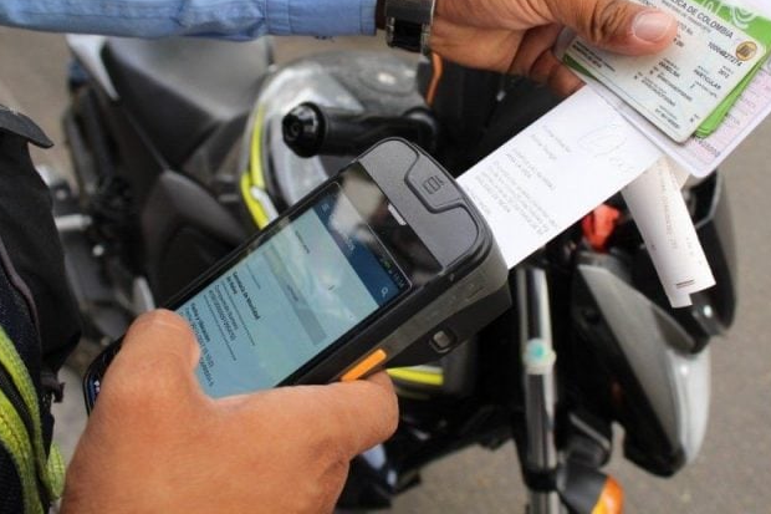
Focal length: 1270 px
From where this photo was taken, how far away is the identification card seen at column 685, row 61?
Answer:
Around 58.0cm
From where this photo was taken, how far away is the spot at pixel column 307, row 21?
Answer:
Around 65.4cm
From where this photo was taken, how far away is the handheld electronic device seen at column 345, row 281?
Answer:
Around 56.9cm
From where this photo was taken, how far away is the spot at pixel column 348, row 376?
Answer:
Around 55.4cm
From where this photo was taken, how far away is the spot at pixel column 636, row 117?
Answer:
Around 58.0cm
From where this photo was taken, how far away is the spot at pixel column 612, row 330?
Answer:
Around 73.2cm
